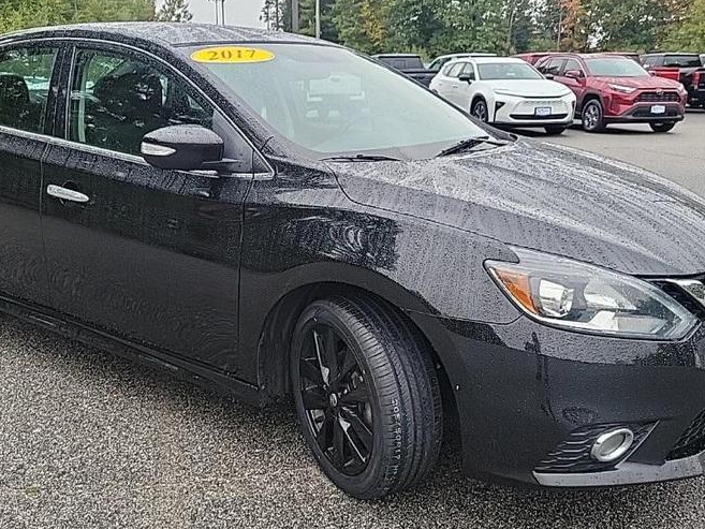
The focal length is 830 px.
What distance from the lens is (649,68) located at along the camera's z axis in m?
25.3

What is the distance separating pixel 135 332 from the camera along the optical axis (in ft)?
10.5

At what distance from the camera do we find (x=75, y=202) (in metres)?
3.27

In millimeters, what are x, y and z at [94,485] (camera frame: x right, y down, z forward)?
(-879, 755, 2768)

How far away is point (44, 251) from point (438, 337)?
6.30ft

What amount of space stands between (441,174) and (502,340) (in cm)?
72

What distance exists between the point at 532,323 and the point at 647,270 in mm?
364

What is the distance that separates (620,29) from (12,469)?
5480 cm

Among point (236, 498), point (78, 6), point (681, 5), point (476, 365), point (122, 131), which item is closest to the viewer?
point (476, 365)

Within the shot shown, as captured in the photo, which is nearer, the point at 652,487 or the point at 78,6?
the point at 652,487

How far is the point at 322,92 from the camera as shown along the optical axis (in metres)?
3.36

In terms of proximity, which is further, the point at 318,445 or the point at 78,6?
the point at 78,6

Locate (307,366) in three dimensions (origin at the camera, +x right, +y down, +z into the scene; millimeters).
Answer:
(-151, 342, 2764)

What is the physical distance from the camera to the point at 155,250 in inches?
119

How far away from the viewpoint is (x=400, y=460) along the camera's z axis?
97.8 inches

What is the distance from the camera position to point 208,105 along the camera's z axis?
2.97 meters

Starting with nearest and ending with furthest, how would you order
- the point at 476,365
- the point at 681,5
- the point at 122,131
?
1. the point at 476,365
2. the point at 122,131
3. the point at 681,5

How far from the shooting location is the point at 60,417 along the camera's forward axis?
10.7 ft

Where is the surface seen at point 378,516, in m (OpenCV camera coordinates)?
(0.08, 0.80, 2.60)

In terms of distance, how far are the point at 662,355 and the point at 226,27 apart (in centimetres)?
237

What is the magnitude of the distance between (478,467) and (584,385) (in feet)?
1.38

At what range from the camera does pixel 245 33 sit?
11.9 ft

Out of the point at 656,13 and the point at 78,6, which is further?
the point at 78,6
